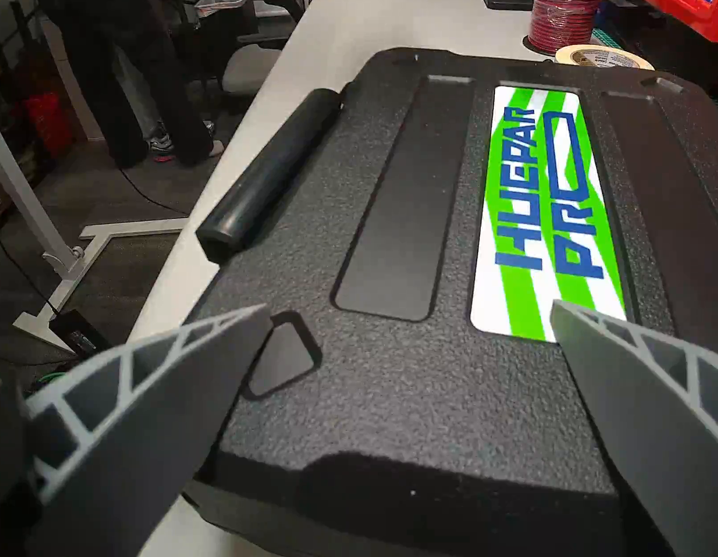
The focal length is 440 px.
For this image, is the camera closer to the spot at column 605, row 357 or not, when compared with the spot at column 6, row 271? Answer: Yes
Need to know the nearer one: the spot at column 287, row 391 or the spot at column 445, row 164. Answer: The spot at column 287, row 391
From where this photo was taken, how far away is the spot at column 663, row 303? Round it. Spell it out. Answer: Eleven centimetres
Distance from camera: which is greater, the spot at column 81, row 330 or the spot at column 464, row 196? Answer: The spot at column 81, row 330
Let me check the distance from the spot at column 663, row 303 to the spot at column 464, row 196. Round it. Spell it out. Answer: Seven centimetres
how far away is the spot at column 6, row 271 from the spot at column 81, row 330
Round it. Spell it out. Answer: Seventy-nine centimetres
